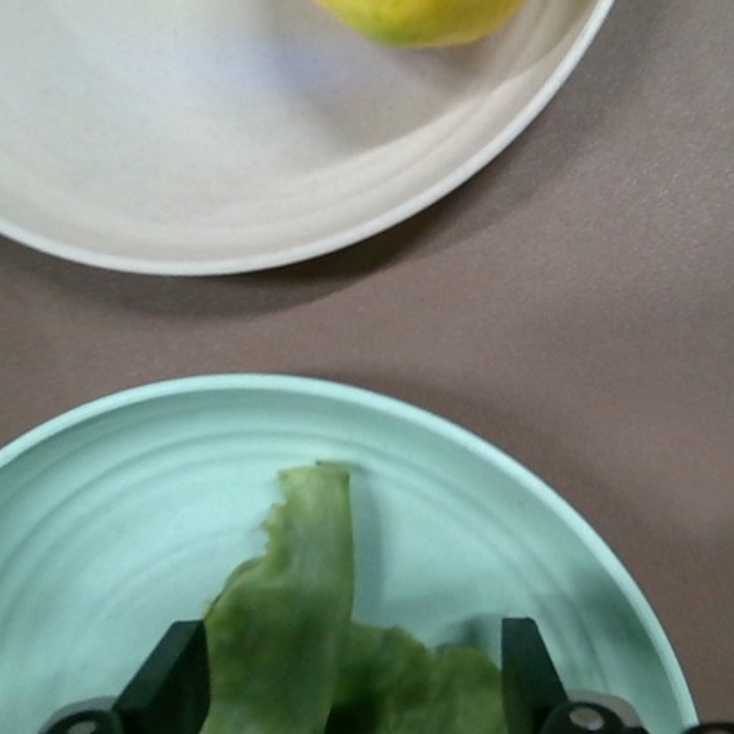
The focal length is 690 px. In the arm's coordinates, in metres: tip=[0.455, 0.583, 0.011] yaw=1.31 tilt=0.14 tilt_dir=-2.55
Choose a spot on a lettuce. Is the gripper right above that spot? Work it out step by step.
Lettuce: pixel (337, 718)
Spot straight below the gripper: (354, 642)
Error right in the picture ≈ -0.003 m
Error up in the picture ≈ -0.015 m
Picture right, in the arm's axes = (cos(yaw), sin(yaw)) = (cos(1.31), sin(1.31)) = (0.258, 0.966)
Picture up, in the arm's axes = (-sin(yaw), cos(yaw)) = (-0.966, 0.258)
Move = error right × picture right + error up × picture up = -0.003 × (0.258, 0.966) + (-0.015) × (-0.966, 0.258) = (0.014, -0.007) m
Target = tip + move = (0.455, 0.583) + (0.014, -0.007) = (0.469, 0.576) m
Distance to move = √(0.014² + (-0.007)²) = 0.016 m
Lined up (within 0.02 m)? 0.016 < 0.02, so yes
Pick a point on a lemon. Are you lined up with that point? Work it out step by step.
Lemon: pixel (405, 4)
Spot straight below the gripper: (354, 642)
Error right in the picture ≈ 0.017 m
Error up in the picture ≈ 0.130 m
Picture right, in the arm's axes = (cos(yaw), sin(yaw)) = (cos(1.31), sin(1.31)) = (0.258, 0.966)
Picture up, in the arm's axes = (-sin(yaw), cos(yaw)) = (-0.966, 0.258)
Move = error right × picture right + error up × picture up = 0.017 × (0.258, 0.966) + 0.130 × (-0.966, 0.258) = (-0.121, 0.050) m
Target = tip + move = (0.455, 0.583) + (-0.121, 0.050) = (0.334, 0.633) m
Distance to move = √((-0.121)² + 0.050²) = 0.131 m
Lined up (within 0.02 m)? 0.131 ≥ 0.02, so no
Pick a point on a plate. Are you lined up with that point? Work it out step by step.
Plate: pixel (139, 116)
Spot straight below the gripper: (354, 642)
Error right in the picture ≈ -0.049 m
Error up in the picture ≈ 0.127 m
Picture right, in the arm's axes = (cos(yaw), sin(yaw)) = (cos(1.31), sin(1.31)) = (0.258, 0.966)
Picture up, in the arm's axes = (-sin(yaw), cos(yaw)) = (-0.966, 0.258)
Move = error right × picture right + error up × picture up = -0.049 × (0.258, 0.966) + 0.127 × (-0.966, 0.258) = (-0.135, -0.015) m
Target = tip + move = (0.455, 0.583) + (-0.135, -0.015) = (0.320, 0.568) m
Distance to move = √((-0.135)² + (-0.015)²) = 0.136 m
Lined up (within 0.02 m)? 0.136 ≥ 0.02, so no
